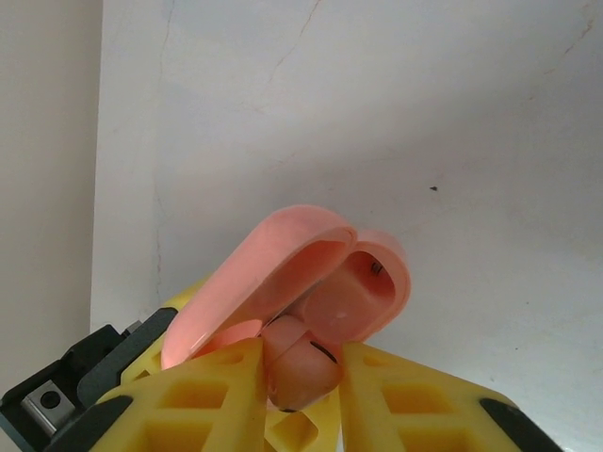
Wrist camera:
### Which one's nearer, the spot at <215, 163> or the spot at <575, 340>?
spot at <575, 340>

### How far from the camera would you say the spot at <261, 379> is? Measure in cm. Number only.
8.0

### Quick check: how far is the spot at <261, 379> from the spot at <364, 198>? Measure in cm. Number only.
15.7

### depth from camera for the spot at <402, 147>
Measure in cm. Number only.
20.5

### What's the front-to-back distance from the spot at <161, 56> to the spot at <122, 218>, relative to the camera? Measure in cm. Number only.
6.4

